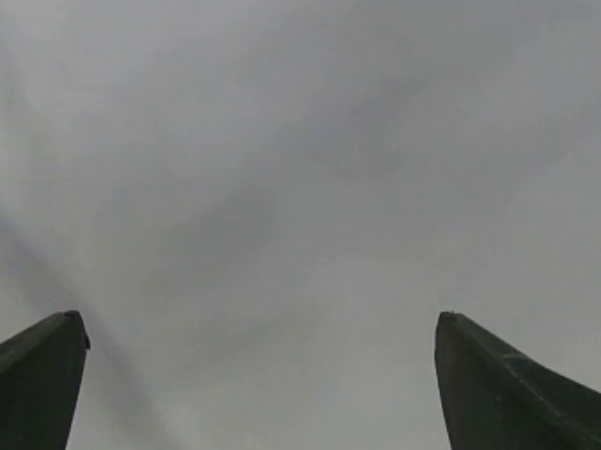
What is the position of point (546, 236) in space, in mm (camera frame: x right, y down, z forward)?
(83, 4, 235)

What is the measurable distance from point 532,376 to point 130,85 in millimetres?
148

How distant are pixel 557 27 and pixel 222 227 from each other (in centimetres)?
12.4

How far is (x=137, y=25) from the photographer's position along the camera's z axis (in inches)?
8.05

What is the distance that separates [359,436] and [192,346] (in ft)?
0.217

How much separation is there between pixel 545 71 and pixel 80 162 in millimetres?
149

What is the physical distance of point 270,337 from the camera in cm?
22.7

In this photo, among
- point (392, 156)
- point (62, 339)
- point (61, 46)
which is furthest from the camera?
point (392, 156)

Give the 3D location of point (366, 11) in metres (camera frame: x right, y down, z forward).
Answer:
(0.020, -0.065, 0.214)

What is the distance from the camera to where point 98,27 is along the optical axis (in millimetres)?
203

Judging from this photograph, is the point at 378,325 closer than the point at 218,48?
No

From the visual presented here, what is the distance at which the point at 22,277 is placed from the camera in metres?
0.210

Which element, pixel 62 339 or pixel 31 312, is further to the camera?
pixel 31 312

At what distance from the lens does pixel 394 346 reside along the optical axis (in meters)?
0.234

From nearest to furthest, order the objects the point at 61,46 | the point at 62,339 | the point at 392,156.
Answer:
the point at 62,339 → the point at 61,46 → the point at 392,156

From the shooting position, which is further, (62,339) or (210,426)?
(210,426)

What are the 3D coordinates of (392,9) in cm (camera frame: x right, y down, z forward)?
(2.8, -6.6, 21.5)

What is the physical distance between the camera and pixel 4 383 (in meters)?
0.107

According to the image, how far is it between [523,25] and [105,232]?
147 mm

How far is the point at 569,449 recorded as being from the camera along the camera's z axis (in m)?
0.080

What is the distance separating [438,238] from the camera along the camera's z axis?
0.754 ft

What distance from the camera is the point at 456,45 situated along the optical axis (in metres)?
0.220

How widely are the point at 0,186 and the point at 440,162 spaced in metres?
0.136
